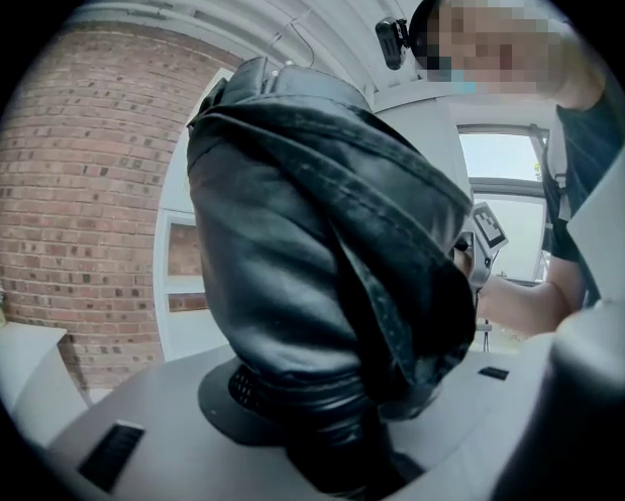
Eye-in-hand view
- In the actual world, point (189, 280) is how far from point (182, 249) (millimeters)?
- That's roughly 187 mm.
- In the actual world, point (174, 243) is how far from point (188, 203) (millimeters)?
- That's roughly 343 mm.
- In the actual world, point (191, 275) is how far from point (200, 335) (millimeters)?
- That's roughly 298 mm.
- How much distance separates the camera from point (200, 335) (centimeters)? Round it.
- 51 cm, roughly.
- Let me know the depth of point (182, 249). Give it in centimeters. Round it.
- 60 cm or so.
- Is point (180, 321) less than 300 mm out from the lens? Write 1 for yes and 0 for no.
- 0
